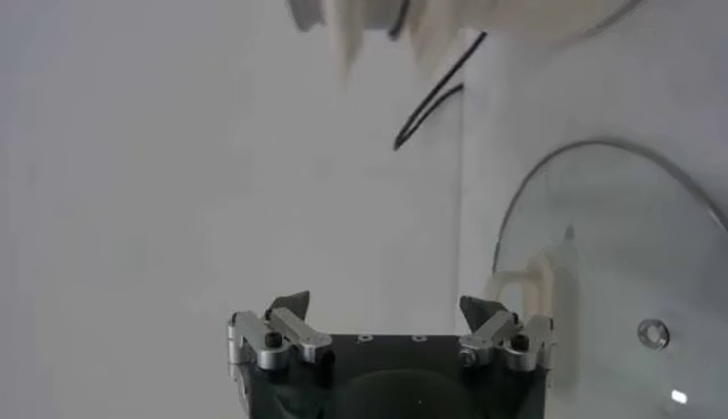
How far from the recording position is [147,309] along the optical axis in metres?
0.533

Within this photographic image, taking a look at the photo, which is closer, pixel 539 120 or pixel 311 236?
pixel 539 120

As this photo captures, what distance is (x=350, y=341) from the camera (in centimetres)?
16.5

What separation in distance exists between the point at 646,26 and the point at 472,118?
29.9cm

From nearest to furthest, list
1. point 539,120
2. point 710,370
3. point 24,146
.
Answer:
point 710,370 → point 539,120 → point 24,146

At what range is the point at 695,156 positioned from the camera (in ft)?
0.625

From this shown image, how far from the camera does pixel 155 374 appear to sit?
53.1cm

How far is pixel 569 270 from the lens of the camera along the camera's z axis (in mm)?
285

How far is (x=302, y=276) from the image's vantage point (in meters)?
0.548

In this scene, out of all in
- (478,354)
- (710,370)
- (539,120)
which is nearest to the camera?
(478,354)

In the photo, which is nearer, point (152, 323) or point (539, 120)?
point (539, 120)

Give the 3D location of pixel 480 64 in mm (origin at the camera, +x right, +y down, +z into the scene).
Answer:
(154, -197, 502)

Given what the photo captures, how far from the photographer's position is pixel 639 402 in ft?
0.708

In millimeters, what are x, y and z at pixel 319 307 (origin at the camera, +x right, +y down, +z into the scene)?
(-69, 141, 548)

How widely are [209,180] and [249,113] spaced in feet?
0.369

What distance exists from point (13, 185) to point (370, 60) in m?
0.540

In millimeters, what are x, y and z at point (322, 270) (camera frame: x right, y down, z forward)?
(-64, 86, 551)

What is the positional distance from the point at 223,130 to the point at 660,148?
0.503 m

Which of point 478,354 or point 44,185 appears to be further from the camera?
point 44,185

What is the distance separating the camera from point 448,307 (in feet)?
1.831

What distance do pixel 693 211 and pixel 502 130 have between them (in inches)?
10.05

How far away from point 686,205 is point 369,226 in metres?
0.400

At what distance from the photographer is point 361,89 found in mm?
559
